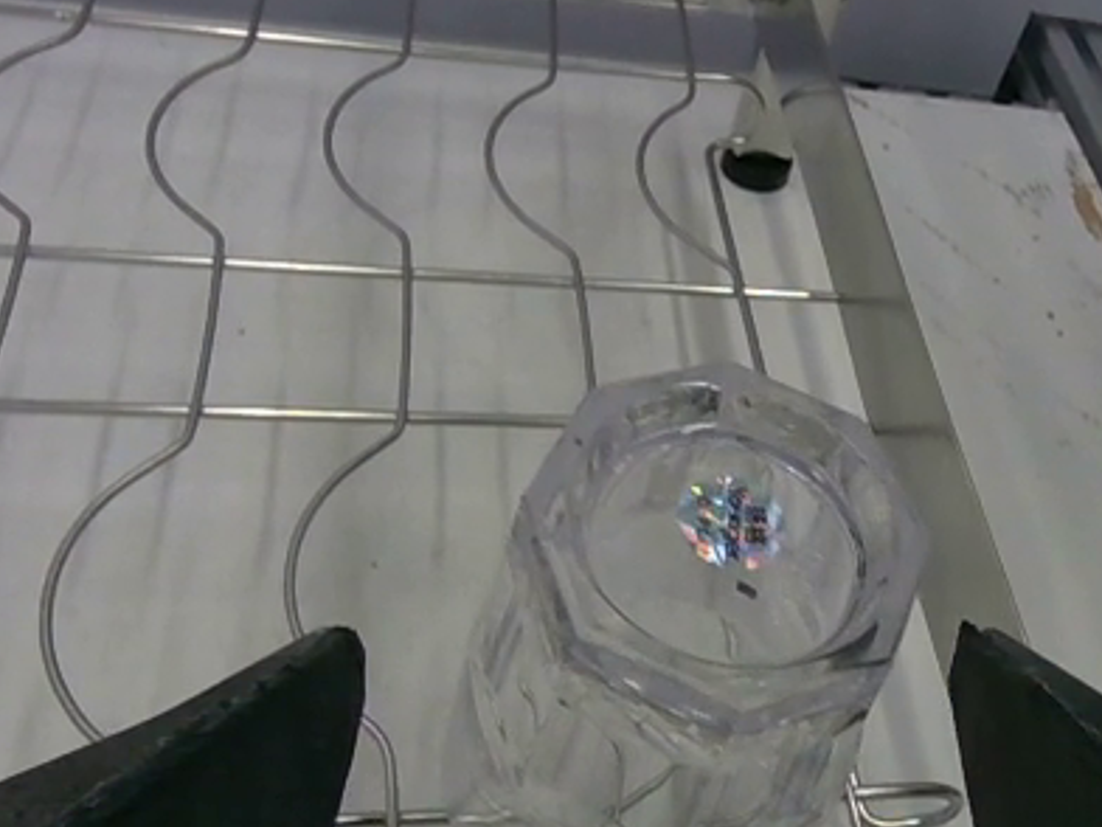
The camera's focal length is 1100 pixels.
open gripper how much for the small shiny sticker? -> 1.2 centimetres.
Q: distance between the inner tumbler at column 695, row 617 and the small shiny sticker at column 732, row 524? -> 1.3 centimetres.
what is distance of the inner tumbler to the camera -> 12.4 centimetres.
